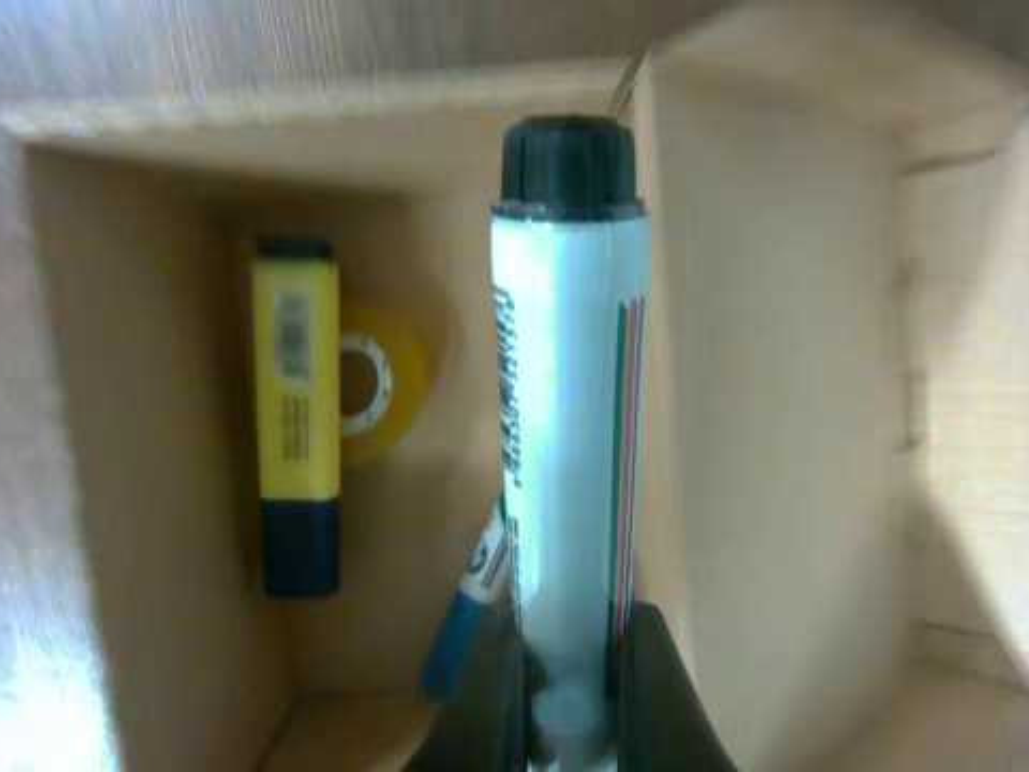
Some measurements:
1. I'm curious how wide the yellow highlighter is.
2.4 centimetres.
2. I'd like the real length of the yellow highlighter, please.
11.5 centimetres.
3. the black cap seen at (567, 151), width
1.3 centimetres.
